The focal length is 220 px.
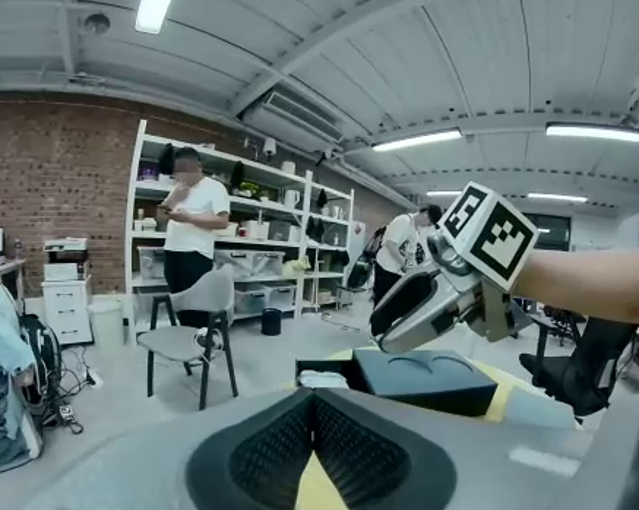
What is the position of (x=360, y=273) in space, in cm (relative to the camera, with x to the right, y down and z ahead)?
(45.1, 20.5, 240.4)

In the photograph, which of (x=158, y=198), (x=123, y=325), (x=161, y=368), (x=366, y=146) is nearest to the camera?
(x=161, y=368)

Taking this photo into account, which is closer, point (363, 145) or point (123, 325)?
point (123, 325)

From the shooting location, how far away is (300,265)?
274.8 centimetres

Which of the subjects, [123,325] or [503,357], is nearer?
[123,325]

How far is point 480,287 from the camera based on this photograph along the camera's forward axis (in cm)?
18.6

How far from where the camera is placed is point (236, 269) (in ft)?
7.108

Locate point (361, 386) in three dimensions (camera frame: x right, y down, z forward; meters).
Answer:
(0.075, 0.224, 0.336)

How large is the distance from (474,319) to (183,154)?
5.837 ft

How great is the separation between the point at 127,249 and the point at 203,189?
34.56 inches

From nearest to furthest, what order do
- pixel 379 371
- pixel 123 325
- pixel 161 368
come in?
pixel 379 371 < pixel 161 368 < pixel 123 325

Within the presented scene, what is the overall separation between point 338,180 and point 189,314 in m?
3.736

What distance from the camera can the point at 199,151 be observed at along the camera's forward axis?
6.224 ft

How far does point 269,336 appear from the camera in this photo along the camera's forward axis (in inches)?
86.93

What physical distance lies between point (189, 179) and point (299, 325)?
2.036m

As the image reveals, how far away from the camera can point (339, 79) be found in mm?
2250

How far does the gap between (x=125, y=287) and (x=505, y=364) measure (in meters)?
4.393

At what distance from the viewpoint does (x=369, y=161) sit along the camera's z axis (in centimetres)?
460.9

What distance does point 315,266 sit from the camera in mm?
3114

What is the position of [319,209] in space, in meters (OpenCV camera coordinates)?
(0.002, -0.684, 3.316)

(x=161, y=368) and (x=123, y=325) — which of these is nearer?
(x=161, y=368)

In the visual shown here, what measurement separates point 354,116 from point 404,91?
85.4 cm

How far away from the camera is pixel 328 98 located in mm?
2634
